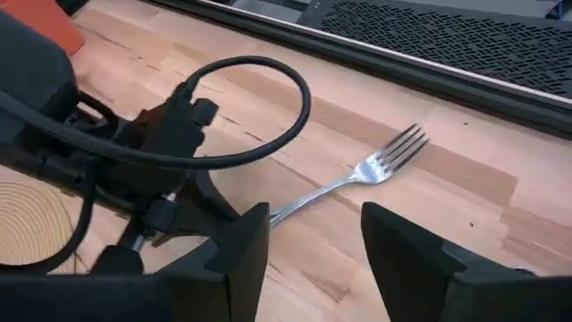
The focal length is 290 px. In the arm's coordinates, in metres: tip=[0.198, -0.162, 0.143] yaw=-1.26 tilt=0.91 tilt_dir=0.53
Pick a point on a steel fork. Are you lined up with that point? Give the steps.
Steel fork: pixel (375, 167)
Spot straight below the gripper: (348, 275)
Gap right in the picture: about 0.035 m
Gap up in the picture: about 0.094 m
Picture right, in the arm's axes = (cos(yaw), sin(yaw)) = (cos(-1.26), sin(-1.26)) = (0.306, -0.952)
Picture up, in the arm's axes = (-sin(yaw), cos(yaw)) = (0.952, 0.306)
Move = gap right * picture right + gap up * picture up = 0.035 * (0.306, -0.952) + 0.094 * (0.952, 0.306) = (0.100, -0.005) m
New position = tip + move = (0.198, -0.162) + (0.100, -0.005) = (0.298, -0.167) m
Length of the move = sqrt(0.100^2 + (-0.005)^2) = 0.100 m
Lined up (within 0.02 m)? 0.100 >= 0.02, so no
